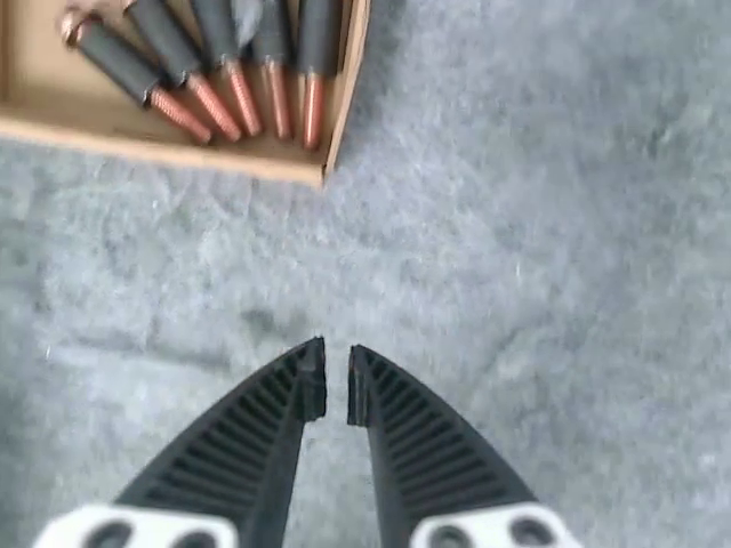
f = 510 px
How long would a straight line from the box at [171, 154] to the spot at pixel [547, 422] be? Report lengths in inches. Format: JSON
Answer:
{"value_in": 8}
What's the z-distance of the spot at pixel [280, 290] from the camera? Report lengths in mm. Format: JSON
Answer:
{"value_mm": 248}
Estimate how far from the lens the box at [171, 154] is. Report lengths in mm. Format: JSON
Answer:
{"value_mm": 201}
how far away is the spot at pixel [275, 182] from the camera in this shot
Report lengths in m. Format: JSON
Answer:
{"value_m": 0.24}
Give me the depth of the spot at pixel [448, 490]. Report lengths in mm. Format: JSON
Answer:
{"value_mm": 86}
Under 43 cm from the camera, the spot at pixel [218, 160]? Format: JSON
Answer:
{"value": true}
